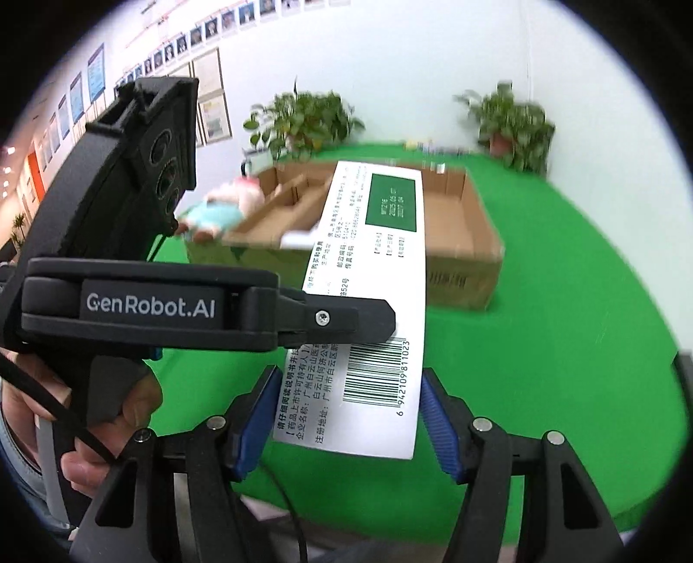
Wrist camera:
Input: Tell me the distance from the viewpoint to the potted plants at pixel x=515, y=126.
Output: 66.7 cm
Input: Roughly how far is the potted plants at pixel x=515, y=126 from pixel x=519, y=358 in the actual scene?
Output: 92.2 cm
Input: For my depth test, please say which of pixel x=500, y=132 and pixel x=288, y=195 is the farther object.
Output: Pixel x=500, y=132
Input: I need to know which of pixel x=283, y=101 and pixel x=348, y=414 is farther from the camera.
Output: Pixel x=283, y=101
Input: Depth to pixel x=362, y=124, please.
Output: 104.1 cm
